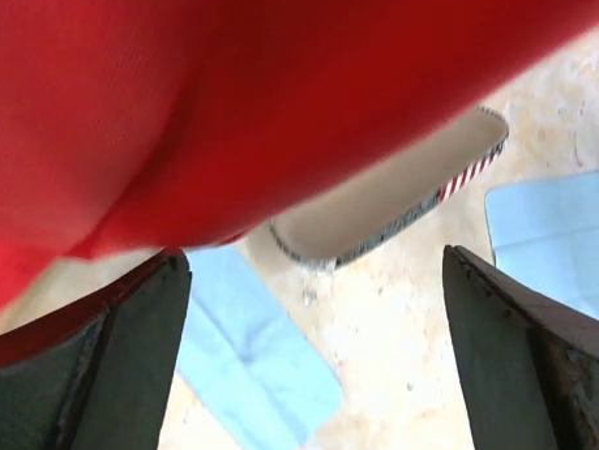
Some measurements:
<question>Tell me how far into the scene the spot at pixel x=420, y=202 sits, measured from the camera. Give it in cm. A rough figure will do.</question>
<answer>28 cm, roughly.</answer>
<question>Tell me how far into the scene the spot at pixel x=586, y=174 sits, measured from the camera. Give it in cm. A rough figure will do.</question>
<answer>38 cm, roughly.</answer>
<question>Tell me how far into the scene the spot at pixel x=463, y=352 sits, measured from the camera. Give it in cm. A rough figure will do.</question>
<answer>13 cm, roughly.</answer>
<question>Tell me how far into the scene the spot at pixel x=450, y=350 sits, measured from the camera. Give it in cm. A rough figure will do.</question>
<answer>34 cm, roughly.</answer>
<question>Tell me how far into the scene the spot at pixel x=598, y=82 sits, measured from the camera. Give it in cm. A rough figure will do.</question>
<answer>38 cm, roughly.</answer>
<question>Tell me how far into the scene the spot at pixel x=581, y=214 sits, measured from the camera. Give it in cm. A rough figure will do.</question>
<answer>37 cm, roughly.</answer>
